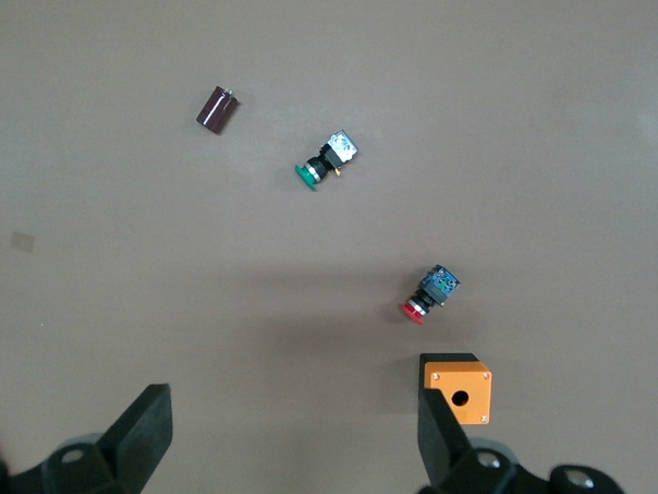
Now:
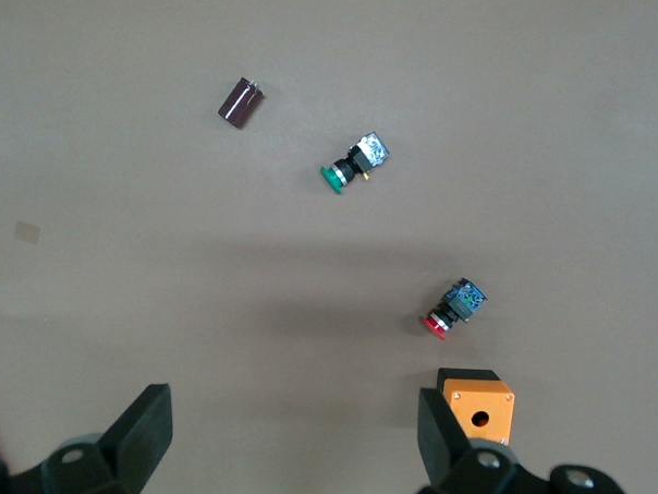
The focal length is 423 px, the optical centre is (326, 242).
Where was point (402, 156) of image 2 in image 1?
[371, 151]
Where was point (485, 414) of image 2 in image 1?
[464, 394]
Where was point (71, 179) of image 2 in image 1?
[62, 189]
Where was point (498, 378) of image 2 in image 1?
[476, 359]
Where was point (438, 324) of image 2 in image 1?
[415, 309]
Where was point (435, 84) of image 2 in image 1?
[398, 83]
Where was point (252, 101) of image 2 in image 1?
[227, 108]
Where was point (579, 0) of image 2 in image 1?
out of view
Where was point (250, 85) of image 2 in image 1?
[224, 93]
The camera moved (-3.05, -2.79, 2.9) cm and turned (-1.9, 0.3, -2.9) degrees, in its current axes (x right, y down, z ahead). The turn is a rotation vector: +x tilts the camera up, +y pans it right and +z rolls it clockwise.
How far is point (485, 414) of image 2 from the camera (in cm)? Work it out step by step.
In image 1: (464, 394)
Lens distortion: small
Corrected for the turn = (464, 394) rotated by (1.9, -0.3, 2.9) degrees = (453, 385)
Disparity in x = 453 - 485 = -32 px
Pixels from centre = 453 - 326 = 127 px
Depth = (focal length * move right - pixels from centre * move ahead) / disparity = (423 * (-3.05) - 127 * 2.9) / (-32) = (-1290.15 - 368.3) / (-32) = -1658.45 / (-32) = 51.8 cm
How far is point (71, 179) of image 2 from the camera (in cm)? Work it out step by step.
In image 1: (62, 189)
Lens distortion: small
Corrected for the turn = (62, 189) rotated by (1.9, -0.3, 2.9) degrees = (61, 161)
Disparity in y = 161 - 179 = -18 px
Pixels from centre = 161 - 242 = -81 px
Depth = (focal length * move down - pixels from centre * move ahead) / disparity = (423 * (-2.79) - (-81) * 2.9) / (-18) = (-1180.17 - (-234.9)) / (-18) = -945.27 / (-18) = 52.5 cm
